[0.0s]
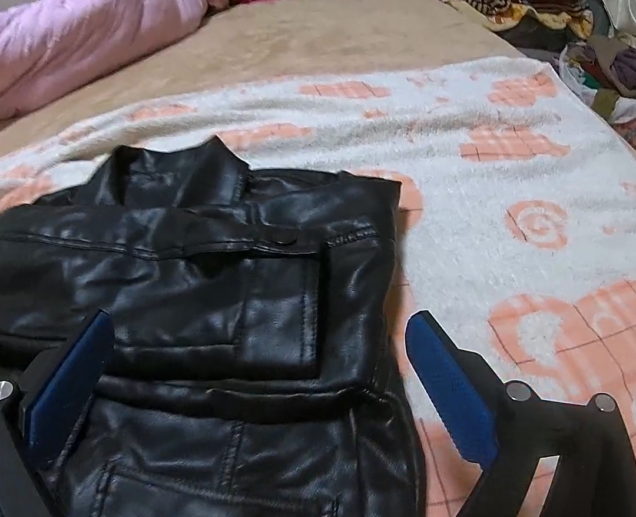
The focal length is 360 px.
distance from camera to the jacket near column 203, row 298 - 223 millimetres
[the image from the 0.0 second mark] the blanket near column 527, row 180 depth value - 322 millimetres
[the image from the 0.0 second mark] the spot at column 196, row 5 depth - 961 millimetres
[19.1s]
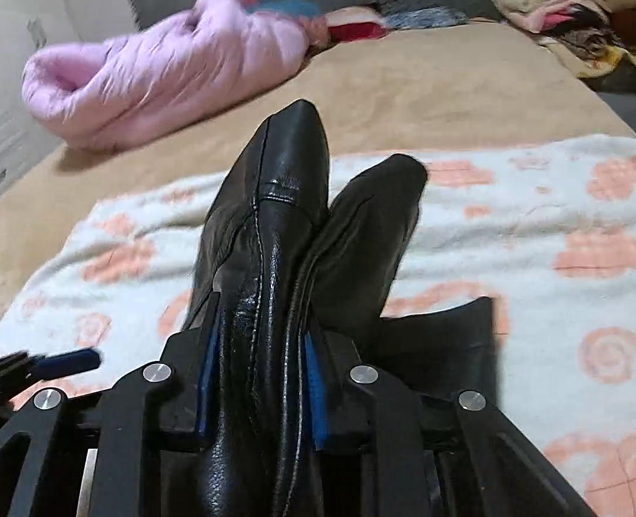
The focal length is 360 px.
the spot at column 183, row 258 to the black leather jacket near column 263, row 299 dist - 404 millimetres
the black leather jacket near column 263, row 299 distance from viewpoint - 107 millimetres
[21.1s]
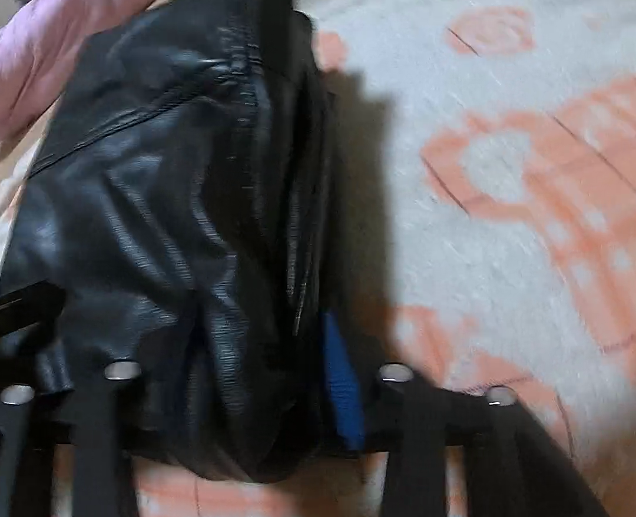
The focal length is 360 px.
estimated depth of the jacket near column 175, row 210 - 120 millimetres
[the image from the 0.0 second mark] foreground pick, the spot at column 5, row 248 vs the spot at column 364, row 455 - the spot at column 364, row 455
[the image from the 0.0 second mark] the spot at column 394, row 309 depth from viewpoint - 252 millimetres
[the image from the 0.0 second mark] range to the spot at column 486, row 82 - 482 millimetres
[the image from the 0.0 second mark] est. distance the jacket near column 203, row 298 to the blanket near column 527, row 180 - 323 millimetres
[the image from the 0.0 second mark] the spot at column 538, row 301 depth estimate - 234 millimetres
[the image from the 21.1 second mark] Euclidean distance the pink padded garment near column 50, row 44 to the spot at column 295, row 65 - 982 millimetres
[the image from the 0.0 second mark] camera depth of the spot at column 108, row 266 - 243 millimetres
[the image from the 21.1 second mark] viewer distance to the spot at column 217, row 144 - 124 millimetres
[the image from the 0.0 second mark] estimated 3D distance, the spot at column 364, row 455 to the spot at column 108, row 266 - 221 millimetres
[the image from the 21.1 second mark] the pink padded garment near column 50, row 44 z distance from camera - 643 millimetres
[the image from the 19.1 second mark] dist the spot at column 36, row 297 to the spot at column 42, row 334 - 109 millimetres
